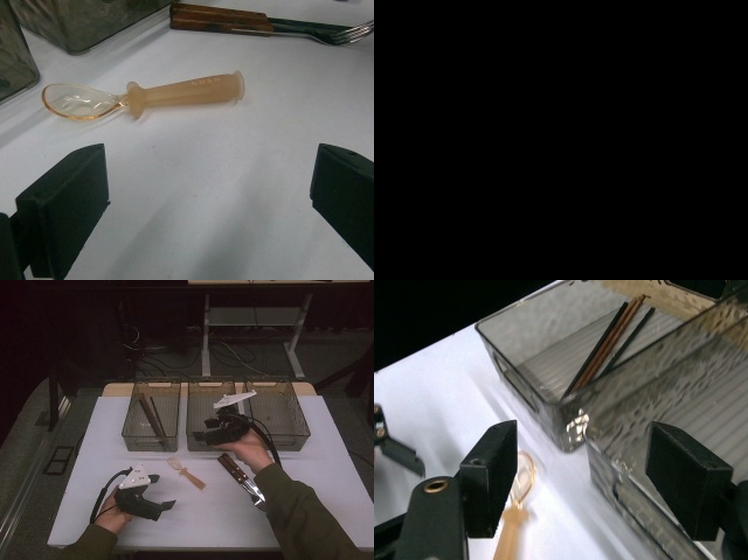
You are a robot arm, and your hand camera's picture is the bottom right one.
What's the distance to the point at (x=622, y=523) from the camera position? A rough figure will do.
approx. 20 cm
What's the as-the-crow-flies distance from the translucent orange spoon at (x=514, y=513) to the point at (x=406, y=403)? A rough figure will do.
approx. 22 cm
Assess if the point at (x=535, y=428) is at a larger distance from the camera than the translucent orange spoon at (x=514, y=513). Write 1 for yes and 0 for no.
1
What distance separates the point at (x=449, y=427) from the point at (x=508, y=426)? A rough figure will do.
approx. 22 cm
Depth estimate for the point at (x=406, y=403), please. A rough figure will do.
approx. 33 cm
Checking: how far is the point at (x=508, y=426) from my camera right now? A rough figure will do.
approx. 10 cm
